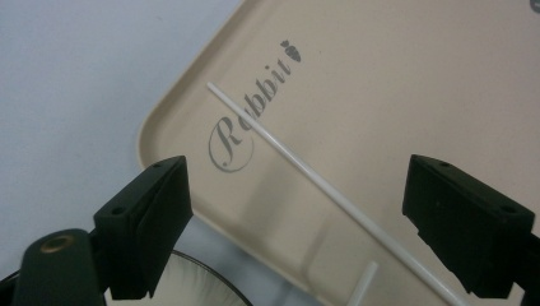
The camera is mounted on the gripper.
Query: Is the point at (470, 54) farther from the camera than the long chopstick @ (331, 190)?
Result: Yes
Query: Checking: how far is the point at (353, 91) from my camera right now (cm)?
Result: Approx. 18.6 cm
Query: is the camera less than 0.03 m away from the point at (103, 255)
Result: No
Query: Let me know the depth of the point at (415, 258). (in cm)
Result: Approx. 15.6 cm
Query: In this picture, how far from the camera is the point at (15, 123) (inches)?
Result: Approx. 7.3 in
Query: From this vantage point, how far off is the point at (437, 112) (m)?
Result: Approx. 0.181 m
